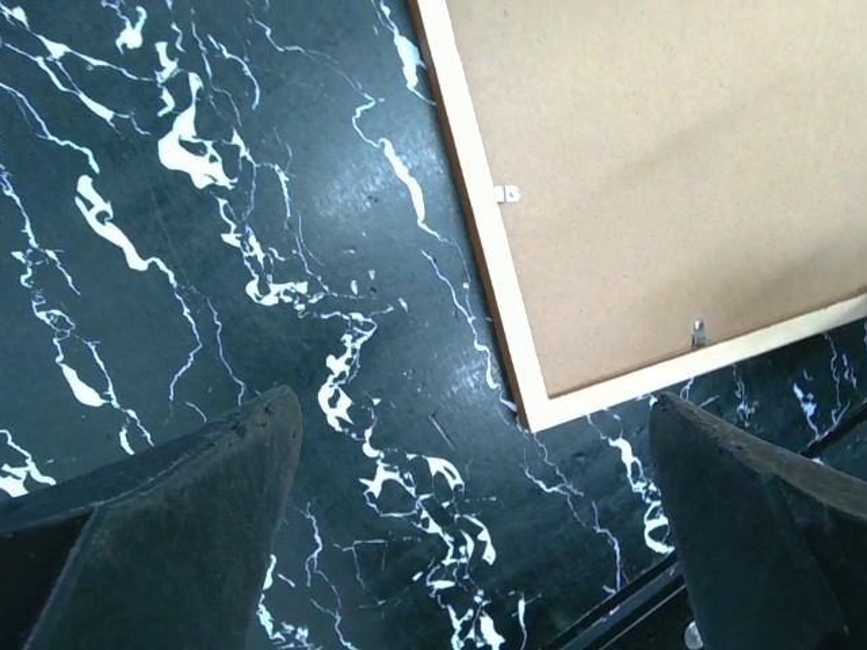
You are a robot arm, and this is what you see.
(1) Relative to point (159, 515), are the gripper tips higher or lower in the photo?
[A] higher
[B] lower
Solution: A
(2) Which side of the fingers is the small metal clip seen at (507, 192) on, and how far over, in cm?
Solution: Right 1.6cm
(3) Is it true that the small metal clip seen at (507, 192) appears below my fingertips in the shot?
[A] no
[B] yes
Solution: A
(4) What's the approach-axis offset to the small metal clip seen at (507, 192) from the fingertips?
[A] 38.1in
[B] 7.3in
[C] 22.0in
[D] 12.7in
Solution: B
